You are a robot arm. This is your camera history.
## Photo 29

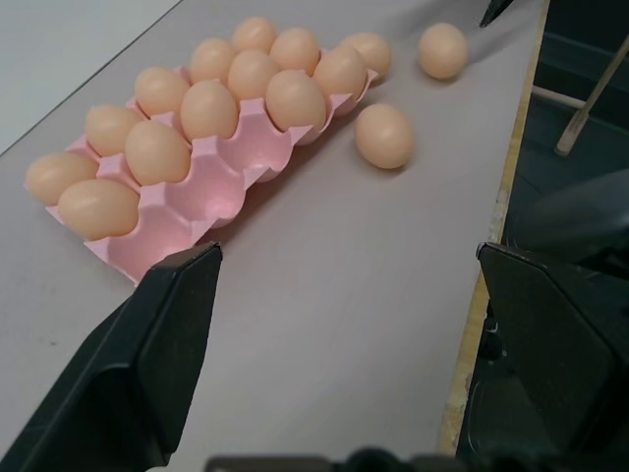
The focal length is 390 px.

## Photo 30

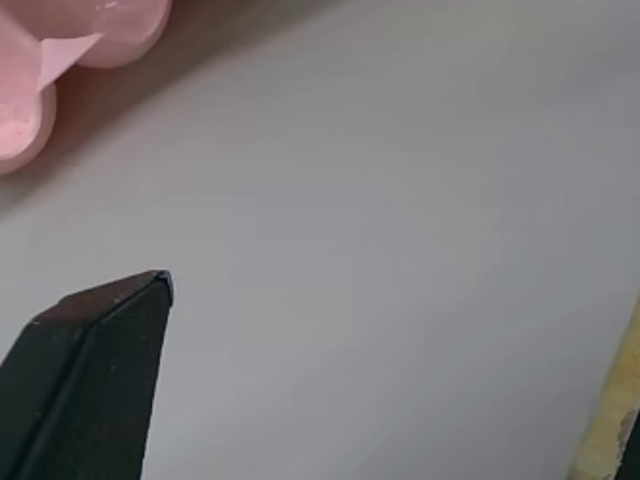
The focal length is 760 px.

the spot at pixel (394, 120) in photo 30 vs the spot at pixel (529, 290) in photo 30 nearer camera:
spot at pixel (529, 290) in photo 30
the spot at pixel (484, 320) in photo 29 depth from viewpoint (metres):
0.212
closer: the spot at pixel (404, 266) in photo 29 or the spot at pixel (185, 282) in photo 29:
spot at pixel (185, 282) in photo 29
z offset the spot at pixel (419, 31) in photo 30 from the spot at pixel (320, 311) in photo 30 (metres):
0.041
